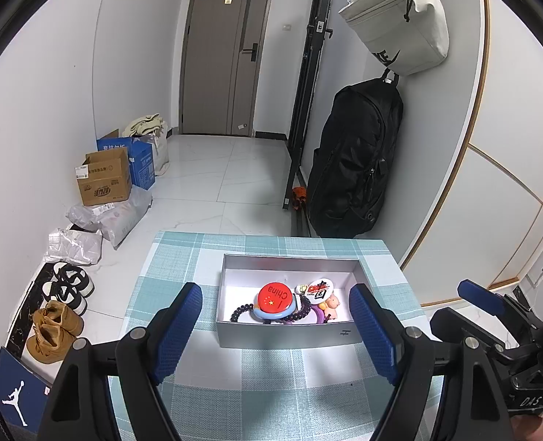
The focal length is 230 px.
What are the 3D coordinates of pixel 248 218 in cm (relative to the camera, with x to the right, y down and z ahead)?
(-12.2, -1.0, 117.1)

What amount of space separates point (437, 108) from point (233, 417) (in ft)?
2.008

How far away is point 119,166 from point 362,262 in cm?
103.1

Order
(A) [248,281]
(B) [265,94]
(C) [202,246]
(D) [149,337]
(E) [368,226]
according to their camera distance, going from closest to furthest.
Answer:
(D) [149,337] < (A) [248,281] < (C) [202,246] < (E) [368,226] < (B) [265,94]

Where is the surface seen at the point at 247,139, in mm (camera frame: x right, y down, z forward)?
(-261, -890, 2353)

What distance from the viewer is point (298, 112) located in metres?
2.003

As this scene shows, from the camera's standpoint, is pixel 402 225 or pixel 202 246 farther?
pixel 402 225

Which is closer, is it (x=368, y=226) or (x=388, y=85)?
(x=388, y=85)

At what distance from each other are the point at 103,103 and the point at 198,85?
1.365 m

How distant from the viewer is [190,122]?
89.58 inches

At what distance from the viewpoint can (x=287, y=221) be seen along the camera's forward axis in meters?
1.195

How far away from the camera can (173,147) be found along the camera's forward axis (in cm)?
194.2

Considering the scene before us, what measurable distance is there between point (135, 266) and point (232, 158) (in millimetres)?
1284

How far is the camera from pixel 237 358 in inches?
8.61

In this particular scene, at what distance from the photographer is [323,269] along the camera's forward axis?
0.968 ft

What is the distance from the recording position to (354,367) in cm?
21.7

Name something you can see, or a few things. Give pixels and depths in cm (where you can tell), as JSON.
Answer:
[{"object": "dark bead bracelet", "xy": [238, 311]}, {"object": "hanging white bag", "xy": [396, 25]}, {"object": "teal checked tablecloth", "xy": [238, 390], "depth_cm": 18.6}, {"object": "grey open box", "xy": [286, 335], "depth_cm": 21.2}, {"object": "white badge", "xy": [319, 289], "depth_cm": 28.7}, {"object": "black backpack", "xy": [355, 163], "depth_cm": 48.2}]

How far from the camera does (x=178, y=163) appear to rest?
1.648 meters
